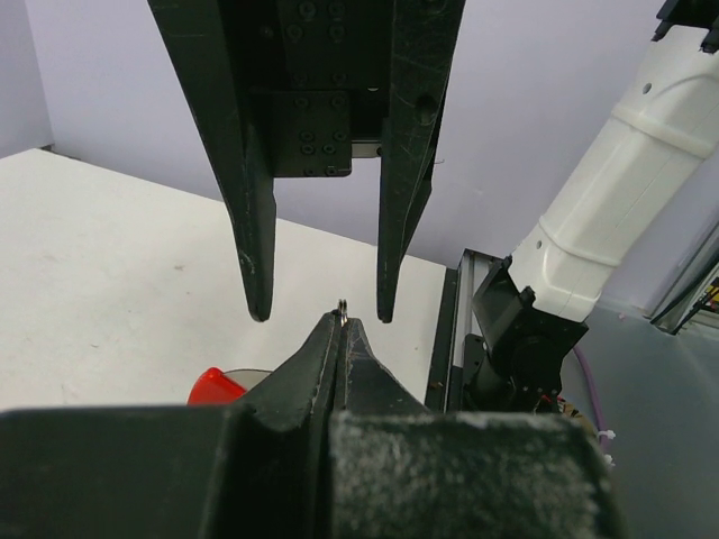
[request] From the camera, how far is the spot at (x=136, y=236)?
[reply] 57.3cm
[request] camera to the spot at (x=24, y=117) distance pls
[reply] 70.4cm
[request] Estimate the true distance between the spot at (x=197, y=399) and the spot at (x=140, y=18).
[reply] 65.6cm
[request] What's the range from the camera to the spot at (x=140, y=18)?
[reply] 62.0cm
